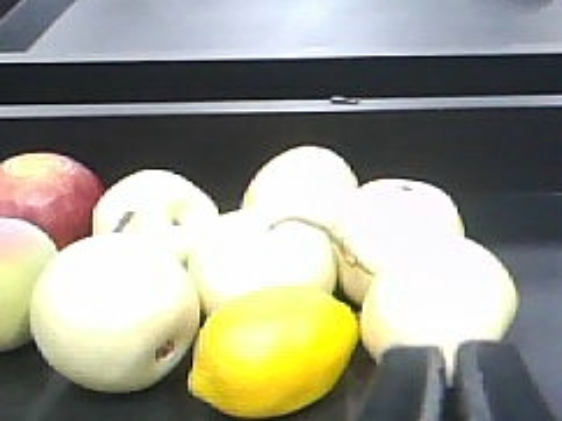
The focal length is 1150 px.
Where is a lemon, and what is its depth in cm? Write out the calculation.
Position in the image: (272, 352)
Endpoints: (196, 352), (351, 352)
Size in the image = 351 - 196 = 155 px
Physical size: about 8.0 cm
Distance from the camera = focal length * physical size / size in the image = 1150 * 8.0 / 155 = 59.4 cm
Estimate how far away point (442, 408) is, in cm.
10.1
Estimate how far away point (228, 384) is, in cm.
57.3
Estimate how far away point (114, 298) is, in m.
0.592
